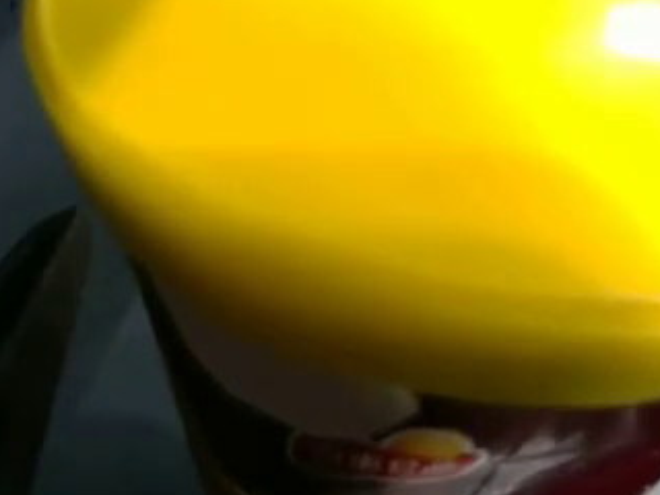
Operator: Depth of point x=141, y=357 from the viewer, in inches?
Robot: 10.2 inches
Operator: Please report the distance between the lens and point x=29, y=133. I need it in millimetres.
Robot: 341 millimetres
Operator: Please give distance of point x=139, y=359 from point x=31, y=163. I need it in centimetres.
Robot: 13.0 centimetres
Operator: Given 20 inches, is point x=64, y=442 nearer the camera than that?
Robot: yes
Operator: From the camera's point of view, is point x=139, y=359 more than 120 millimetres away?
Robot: yes
